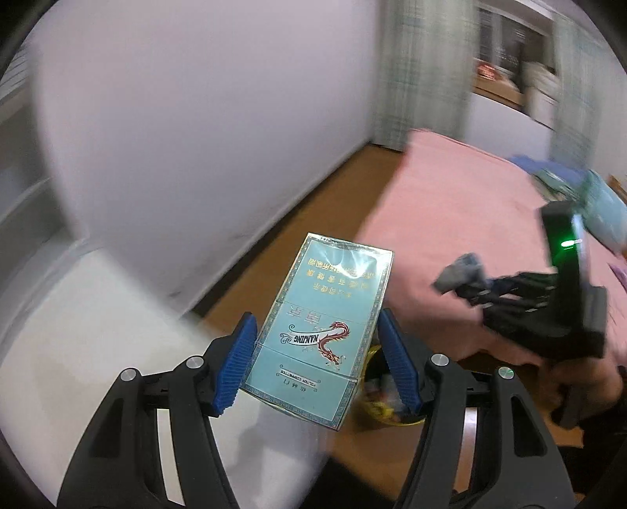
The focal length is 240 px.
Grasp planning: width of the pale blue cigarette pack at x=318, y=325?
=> Approximately 5.9 cm.
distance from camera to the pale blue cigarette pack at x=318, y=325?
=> The pale blue cigarette pack at x=318, y=325 sits about 12.6 cm away.
